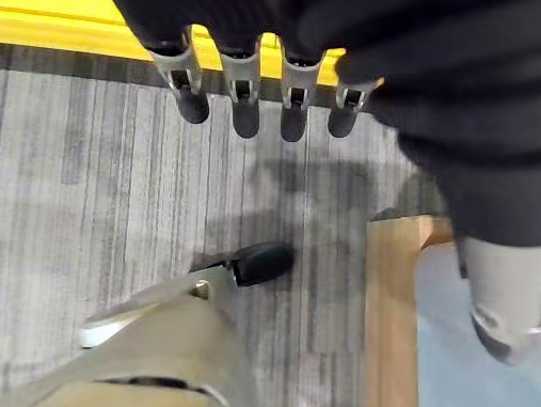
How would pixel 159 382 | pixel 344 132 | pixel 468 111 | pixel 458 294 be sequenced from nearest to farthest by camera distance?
pixel 468 111 < pixel 159 382 < pixel 344 132 < pixel 458 294

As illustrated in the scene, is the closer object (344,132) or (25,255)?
(344,132)

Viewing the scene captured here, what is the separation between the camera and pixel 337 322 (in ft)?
1.88

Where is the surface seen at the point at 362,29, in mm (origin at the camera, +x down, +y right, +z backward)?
(-30, 16, -57)

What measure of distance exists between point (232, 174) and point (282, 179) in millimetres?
89

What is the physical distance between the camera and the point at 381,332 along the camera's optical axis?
543mm

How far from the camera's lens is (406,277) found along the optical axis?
0.47 meters

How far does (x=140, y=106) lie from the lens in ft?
1.94

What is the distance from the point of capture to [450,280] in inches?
14.01

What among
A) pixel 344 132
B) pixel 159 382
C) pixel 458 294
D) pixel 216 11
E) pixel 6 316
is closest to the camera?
pixel 216 11

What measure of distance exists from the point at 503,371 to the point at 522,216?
29.3 centimetres

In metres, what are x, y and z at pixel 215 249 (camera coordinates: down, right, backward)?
(0.080, -0.095, -0.575)

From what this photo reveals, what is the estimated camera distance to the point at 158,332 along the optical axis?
18.0 centimetres

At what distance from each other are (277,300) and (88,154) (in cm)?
40.5

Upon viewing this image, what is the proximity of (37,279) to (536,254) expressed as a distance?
659mm

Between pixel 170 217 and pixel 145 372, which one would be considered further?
pixel 170 217

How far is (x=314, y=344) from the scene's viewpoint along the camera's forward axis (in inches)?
22.32

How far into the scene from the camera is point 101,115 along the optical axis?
585 millimetres

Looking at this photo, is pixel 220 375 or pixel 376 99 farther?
pixel 220 375

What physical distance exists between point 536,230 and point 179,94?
0.14m

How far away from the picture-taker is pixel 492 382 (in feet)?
0.93

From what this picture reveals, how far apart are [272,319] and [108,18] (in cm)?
47.4

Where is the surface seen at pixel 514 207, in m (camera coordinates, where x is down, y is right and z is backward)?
(0.001, 0.045, -0.059)
